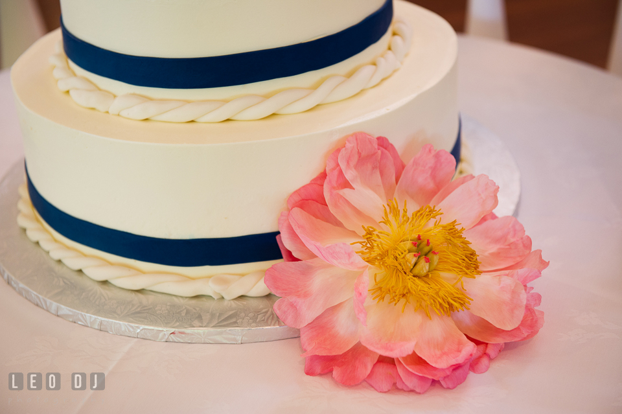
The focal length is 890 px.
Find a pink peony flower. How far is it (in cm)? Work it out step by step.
Position in the image: (403, 271)
Edges: (280, 220), (541, 325)
Size in the image = √((541 - 280)² + (325 - 220)²) = 281 px
Actual size ≈ 17.3 cm
Distance from the camera = focal length × actual size / size in the image = 890 × 17.3 / 281 = 54.8 cm
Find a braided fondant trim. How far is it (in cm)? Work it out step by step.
Position in the image: (234, 106)
Edges: (63, 91), (400, 65)
Size in the image = √((400 - 63)² + (91 - 65)²) = 338 px
Actual size ≈ 22.5 cm
Distance from the camera = focal length × actual size / size in the image = 890 × 22.5 / 338 = 59.2 cm
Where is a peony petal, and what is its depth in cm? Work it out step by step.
Position in the image: (308, 289)
Edges: (274, 293), (356, 279)
Size in the image = √((356 - 274)² + (293 - 279)²) = 83 px
Actual size ≈ 5.1 cm
Distance from the camera = focal length × actual size / size in the image = 890 × 5.1 / 83 = 54.7 cm
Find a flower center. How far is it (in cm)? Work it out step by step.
Position in the image: (418, 260)
Edges: (363, 227), (470, 299)
Size in the image = √((470 - 363)² + (299 - 227)²) = 129 px
Actual size ≈ 8.0 cm
Distance from the camera = focal length × actual size / size in the image = 890 × 8.0 / 129 = 55.2 cm
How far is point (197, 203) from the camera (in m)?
0.584
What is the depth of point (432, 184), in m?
0.587
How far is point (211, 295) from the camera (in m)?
0.604
